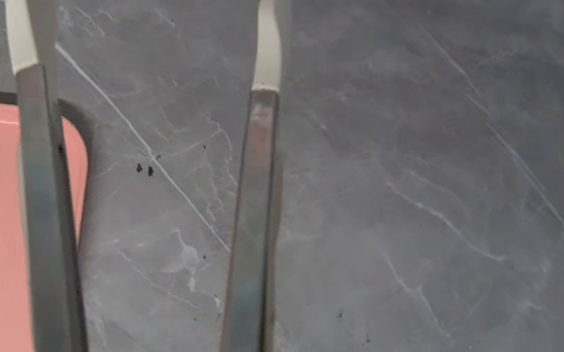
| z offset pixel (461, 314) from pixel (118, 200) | 0.048 metres. |
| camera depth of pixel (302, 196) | 0.334 metres. |
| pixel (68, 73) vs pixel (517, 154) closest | Pixel (68, 73). |
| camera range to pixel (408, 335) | 0.336 metres. |
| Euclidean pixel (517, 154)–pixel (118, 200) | 0.265 metres. |
